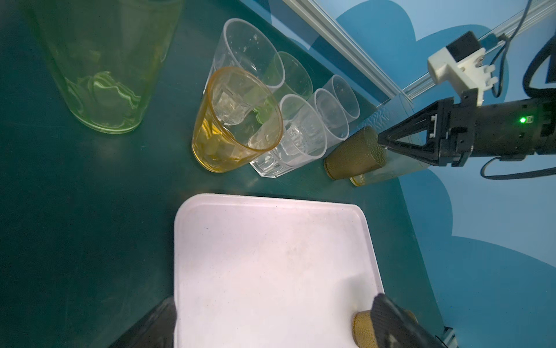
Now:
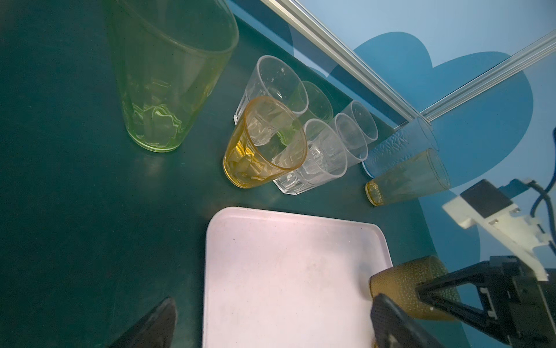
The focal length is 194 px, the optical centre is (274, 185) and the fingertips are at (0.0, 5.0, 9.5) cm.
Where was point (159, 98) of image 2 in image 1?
[94, 64]
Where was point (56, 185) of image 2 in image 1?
out of view
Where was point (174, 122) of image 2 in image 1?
[123, 95]
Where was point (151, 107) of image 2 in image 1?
[87, 77]
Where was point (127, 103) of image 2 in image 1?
[56, 72]
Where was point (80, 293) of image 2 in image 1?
[21, 301]
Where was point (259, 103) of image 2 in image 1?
[226, 75]
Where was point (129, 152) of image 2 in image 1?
[73, 134]
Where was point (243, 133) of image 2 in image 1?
[208, 109]
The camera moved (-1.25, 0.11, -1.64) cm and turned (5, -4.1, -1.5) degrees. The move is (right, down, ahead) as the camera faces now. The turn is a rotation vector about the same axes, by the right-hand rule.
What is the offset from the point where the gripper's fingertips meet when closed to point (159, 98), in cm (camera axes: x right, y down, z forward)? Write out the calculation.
Same point in image 1: (94, 64)
Lens distortion: small
Without the rotation = (94, 64) rotated by (-5, 4.1, 1.5) degrees = (128, 88)
Disparity in x = 128 - 159 = -31 px
Pixels from centre = 128 - 274 = -146 px
Depth = (focal length * move right - pixels from centre * move ahead) / disparity = (194 * (-1.25) - (-146) * (-1.64)) / (-31) = (-242.5 - 239.44) / (-31) = -481.94 / (-31) = 15.5 cm
Right of the camera ~ -9.2 cm
Down from the camera ~ -6.5 cm
From the fingertips = (right, down, depth) - fingertips = (-9.2, -6.5, 15.5) - (0.0, 5.0, 9.5) = (-9.2, -11.5, 6.0) cm
Would the fingertips close on that exact spot? no
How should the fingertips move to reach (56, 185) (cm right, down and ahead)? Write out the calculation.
Same point in image 1: out of view, so can't triangulate
Estimated depth ~ 16.4 cm
Right of the camera = (x - centre x) * depth / focal length = (56 - 274) * 16.4 / 194 = -18.4 cm
Down from the camera = (y - centre y) * depth / focal length = (185 - 185) * 16.4 / 194 = 0.0 cm
From the fingertips = (right, down, depth) - fingertips = (-18.4, 0.0, 16.4) - (0.0, 5.0, 9.5) = (-18.4, -5.0, 6.9) cm
Would the fingertips close on that exact spot? no
